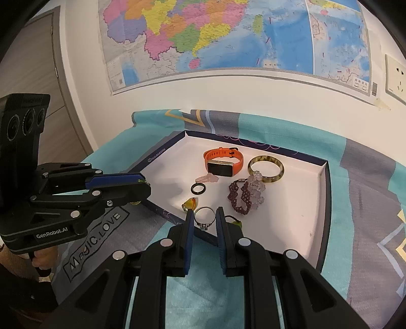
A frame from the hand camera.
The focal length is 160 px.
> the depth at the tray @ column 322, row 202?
The camera is separated from the tray @ column 322, row 202 by 0.17 metres.
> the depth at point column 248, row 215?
The camera is separated from point column 248, row 215 by 0.19 metres.
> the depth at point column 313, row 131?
The camera is separated from point column 313, row 131 by 0.26 metres.
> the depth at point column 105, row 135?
The camera is separated from point column 105, row 135 by 0.92 metres.
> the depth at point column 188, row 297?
The camera is separated from point column 188, row 297 by 0.12 metres.
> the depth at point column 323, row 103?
The camera is separated from point column 323, row 103 by 0.22 metres.
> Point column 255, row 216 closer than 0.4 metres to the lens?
yes
